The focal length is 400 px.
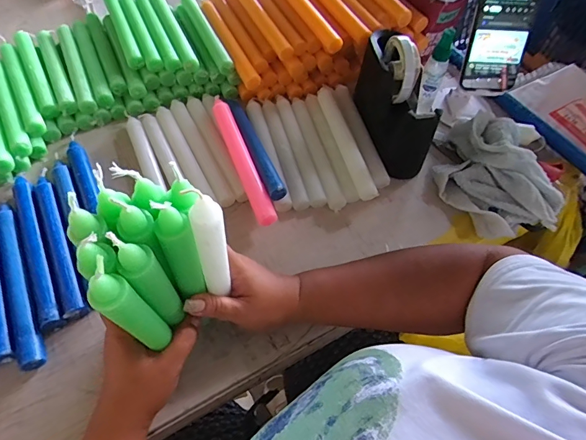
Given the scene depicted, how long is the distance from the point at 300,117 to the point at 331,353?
0.341 m

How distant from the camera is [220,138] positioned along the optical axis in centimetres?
54.0

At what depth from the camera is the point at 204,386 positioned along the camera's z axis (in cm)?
39.2

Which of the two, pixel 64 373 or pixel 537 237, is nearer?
pixel 64 373

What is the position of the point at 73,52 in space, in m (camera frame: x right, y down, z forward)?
(-0.330, -0.252, 0.600)

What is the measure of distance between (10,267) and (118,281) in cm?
26.6

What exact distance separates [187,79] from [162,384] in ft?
1.407

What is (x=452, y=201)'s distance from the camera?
51.4cm

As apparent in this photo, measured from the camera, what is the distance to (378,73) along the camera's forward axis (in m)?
0.536

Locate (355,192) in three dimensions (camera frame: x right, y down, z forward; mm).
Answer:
(77, -33, 490)

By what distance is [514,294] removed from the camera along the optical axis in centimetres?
32.0

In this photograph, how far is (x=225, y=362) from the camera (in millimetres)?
404

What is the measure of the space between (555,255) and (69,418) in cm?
63.6

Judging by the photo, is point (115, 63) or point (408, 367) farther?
point (115, 63)

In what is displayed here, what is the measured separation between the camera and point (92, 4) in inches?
28.36

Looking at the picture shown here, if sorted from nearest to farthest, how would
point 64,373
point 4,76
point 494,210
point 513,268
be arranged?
point 513,268
point 64,373
point 494,210
point 4,76

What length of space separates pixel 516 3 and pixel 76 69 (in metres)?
0.599

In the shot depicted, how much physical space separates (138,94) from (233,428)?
475 millimetres

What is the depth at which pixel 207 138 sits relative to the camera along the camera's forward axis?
54.0cm

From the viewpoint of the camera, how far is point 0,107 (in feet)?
1.707

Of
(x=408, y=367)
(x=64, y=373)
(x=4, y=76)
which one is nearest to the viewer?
(x=408, y=367)

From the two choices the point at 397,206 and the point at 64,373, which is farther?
the point at 397,206

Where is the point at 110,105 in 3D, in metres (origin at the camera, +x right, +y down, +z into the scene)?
(-0.254, -0.159, 0.556)
